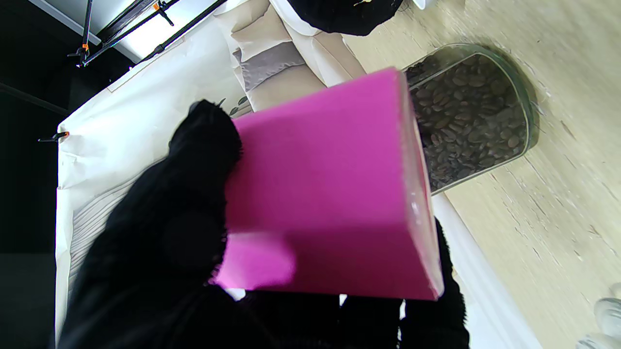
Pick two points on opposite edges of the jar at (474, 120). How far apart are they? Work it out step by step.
Physical span: about 10.5 cm
Edges: (457, 44), (486, 171)
Apparent span = sqrt((486 - 457)^2 + (171 - 44)^2) = 130 px
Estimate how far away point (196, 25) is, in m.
1.006
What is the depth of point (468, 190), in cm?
39.9
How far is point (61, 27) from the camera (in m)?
2.661
